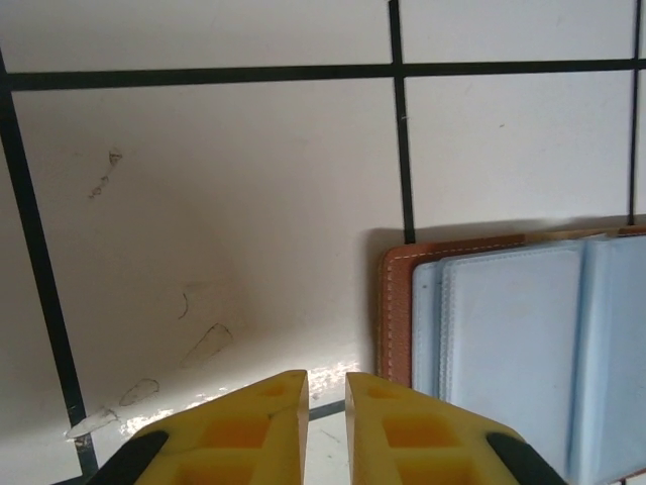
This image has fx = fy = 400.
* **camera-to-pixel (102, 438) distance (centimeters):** 10.5
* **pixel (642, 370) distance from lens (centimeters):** 15.5
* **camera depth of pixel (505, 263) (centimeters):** 12.5
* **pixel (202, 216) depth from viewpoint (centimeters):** 10.5
